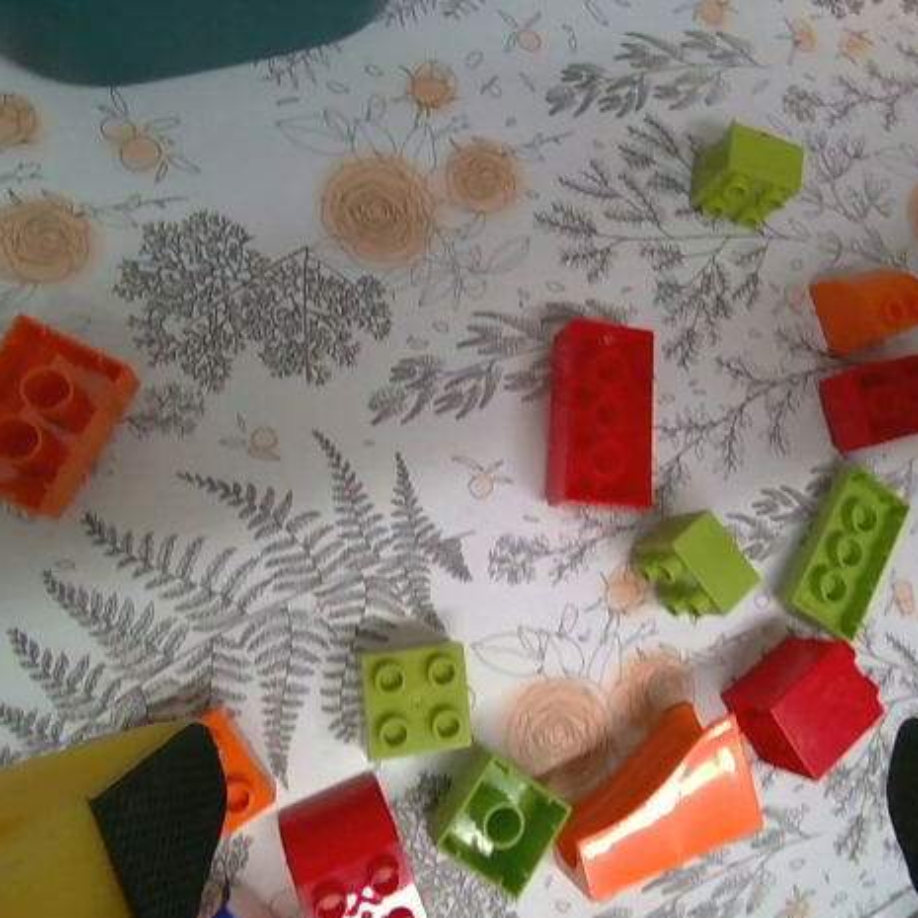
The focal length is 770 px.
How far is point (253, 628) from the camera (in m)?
0.240
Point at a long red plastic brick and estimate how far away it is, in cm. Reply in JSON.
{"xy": [603, 411], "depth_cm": 26.4}
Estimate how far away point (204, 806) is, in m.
0.090
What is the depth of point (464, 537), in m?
0.265
